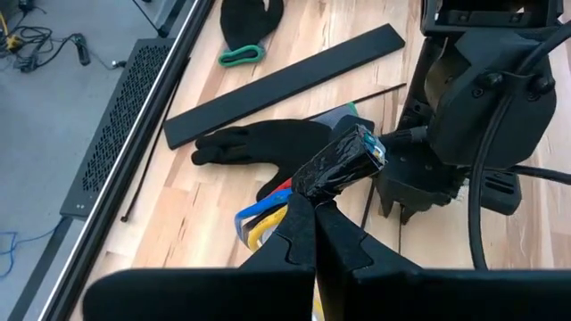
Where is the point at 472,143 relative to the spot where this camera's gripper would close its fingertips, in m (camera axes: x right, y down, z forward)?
(0.116, -0.033, 0.086)

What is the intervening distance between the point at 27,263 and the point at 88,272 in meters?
1.395

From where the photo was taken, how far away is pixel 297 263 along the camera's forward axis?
61 mm

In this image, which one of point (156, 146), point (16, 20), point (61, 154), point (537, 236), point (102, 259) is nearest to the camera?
point (537, 236)

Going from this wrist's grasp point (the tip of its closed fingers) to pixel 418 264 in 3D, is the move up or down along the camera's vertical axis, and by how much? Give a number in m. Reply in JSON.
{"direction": "down", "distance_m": 0.097}

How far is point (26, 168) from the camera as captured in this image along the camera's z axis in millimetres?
1572

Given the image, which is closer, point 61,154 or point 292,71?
point 292,71

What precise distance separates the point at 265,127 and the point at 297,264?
363 mm

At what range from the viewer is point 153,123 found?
463mm

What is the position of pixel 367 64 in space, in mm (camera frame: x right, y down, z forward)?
(124, -155, 453)

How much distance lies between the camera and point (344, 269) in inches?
2.50

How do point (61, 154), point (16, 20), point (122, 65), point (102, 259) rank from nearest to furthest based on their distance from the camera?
1. point (102, 259)
2. point (61, 154)
3. point (122, 65)
4. point (16, 20)

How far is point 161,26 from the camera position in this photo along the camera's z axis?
6.032ft

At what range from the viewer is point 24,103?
1783 millimetres

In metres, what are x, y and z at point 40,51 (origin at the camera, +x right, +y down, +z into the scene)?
(-1.712, -0.776, 1.979)

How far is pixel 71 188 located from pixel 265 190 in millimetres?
674

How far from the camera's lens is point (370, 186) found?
1.226ft

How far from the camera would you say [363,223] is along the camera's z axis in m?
0.356

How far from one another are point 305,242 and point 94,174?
2.868 feet

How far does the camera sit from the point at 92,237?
38.5 cm

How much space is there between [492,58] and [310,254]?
179 mm

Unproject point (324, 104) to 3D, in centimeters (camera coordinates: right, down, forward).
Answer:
(5.5, -8.8, 43.5)

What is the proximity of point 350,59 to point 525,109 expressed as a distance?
12.29 inches

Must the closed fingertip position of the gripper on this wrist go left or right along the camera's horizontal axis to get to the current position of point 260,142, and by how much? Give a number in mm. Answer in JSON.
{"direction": "left", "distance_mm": 49}

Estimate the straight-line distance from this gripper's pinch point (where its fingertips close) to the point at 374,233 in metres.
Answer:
0.267

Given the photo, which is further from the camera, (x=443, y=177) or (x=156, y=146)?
(x=156, y=146)

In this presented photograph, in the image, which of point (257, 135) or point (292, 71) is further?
point (292, 71)
